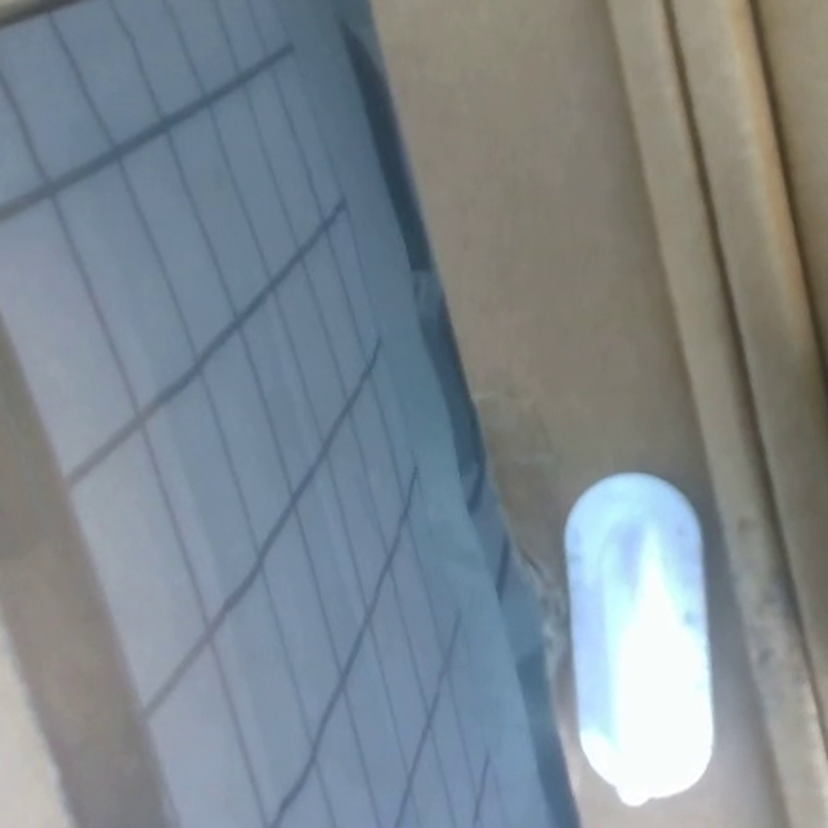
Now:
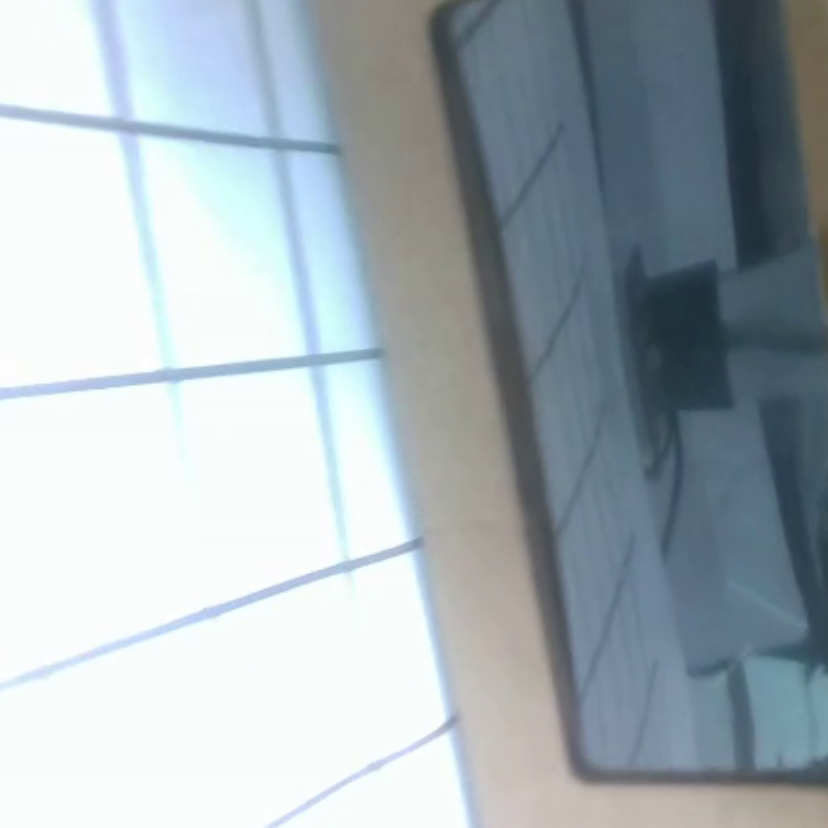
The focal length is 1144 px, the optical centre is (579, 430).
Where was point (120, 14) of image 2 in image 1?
out of view
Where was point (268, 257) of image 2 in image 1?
out of view
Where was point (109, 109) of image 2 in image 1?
out of view
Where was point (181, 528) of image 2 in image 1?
out of view
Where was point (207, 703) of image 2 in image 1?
out of view
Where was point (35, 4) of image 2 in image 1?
out of view
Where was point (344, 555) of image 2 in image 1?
out of view
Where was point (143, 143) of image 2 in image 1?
out of view
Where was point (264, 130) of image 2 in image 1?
out of view
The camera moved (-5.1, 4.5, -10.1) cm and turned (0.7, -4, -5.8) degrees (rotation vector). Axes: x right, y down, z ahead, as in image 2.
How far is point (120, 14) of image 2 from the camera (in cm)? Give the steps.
Same point in image 1: out of view, so can't triangulate
Depth by eye ≈ 22.6 cm
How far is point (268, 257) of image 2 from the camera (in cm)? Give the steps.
Same point in image 1: out of view, so can't triangulate
Depth by eye ≈ 25.6 cm
